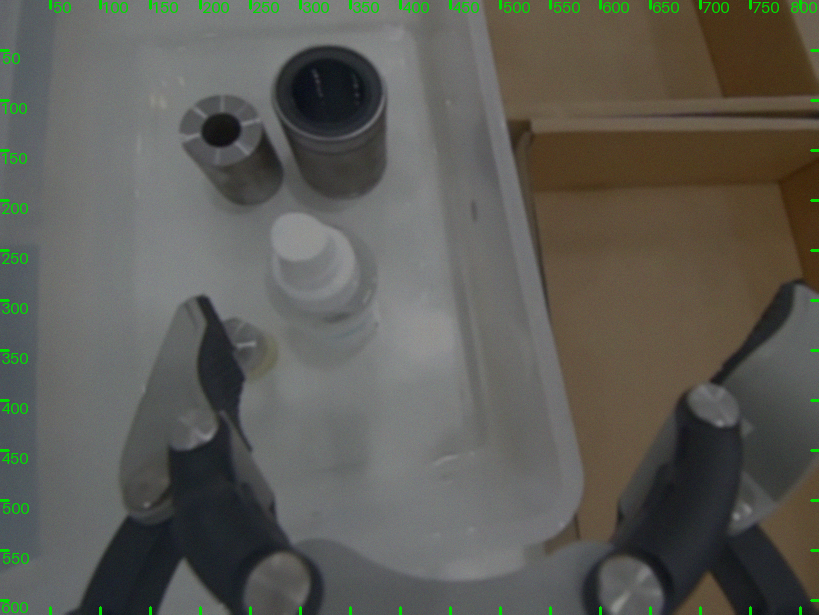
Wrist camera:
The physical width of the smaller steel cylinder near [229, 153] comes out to 1.4 in.
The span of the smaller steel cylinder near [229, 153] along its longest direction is 2.3 in.
